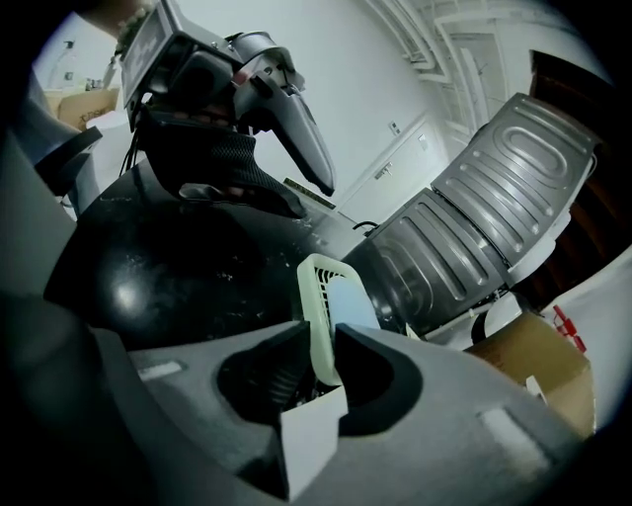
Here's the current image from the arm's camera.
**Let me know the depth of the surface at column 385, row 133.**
Roughly 1.72 meters.

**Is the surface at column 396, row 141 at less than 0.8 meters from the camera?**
Nope.

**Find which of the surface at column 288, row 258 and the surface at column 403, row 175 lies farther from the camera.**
The surface at column 403, row 175.

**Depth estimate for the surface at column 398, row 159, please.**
Roughly 2.07 meters.

